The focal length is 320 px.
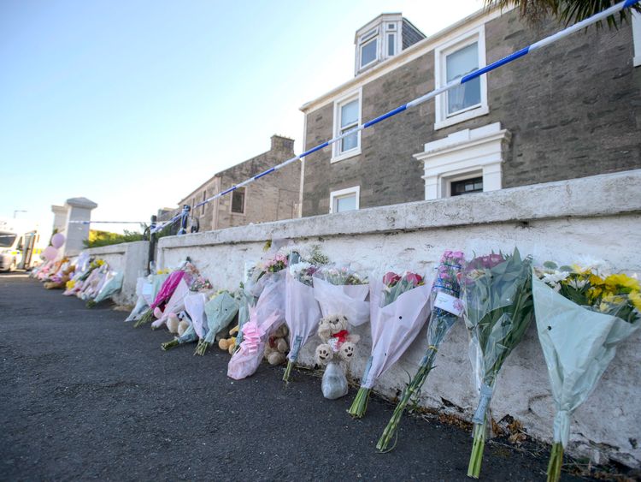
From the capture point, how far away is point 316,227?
138 inches

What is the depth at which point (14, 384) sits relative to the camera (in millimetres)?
2598

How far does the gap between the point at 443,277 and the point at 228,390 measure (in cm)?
196

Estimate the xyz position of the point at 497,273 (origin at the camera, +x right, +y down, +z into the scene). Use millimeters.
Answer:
(1070, 196, 1926)

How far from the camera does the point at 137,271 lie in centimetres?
730

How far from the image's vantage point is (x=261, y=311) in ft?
10.5

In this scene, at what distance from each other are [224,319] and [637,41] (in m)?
8.23

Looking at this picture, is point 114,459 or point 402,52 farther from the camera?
point 402,52

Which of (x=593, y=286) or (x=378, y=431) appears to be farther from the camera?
(x=378, y=431)

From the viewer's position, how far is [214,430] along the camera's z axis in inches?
80.7

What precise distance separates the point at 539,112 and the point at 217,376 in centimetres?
772

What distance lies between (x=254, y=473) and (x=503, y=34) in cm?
930

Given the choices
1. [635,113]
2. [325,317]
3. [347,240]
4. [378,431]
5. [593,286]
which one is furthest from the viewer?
[635,113]

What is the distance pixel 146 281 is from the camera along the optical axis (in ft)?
18.7

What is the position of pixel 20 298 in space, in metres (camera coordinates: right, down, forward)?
(-7.18, 1.37, 7.63)

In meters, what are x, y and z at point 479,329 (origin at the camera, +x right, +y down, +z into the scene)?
(0.94, 0.52, 1.89)

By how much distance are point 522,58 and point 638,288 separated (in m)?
7.43

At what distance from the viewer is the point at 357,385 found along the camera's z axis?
279 centimetres

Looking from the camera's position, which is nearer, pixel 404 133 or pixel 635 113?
pixel 635 113

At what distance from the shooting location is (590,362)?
1531 millimetres

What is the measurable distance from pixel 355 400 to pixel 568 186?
78.8 inches

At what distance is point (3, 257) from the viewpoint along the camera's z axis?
16.6 metres

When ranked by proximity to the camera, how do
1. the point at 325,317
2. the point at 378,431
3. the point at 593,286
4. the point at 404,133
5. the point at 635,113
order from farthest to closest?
the point at 404,133
the point at 635,113
the point at 325,317
the point at 378,431
the point at 593,286
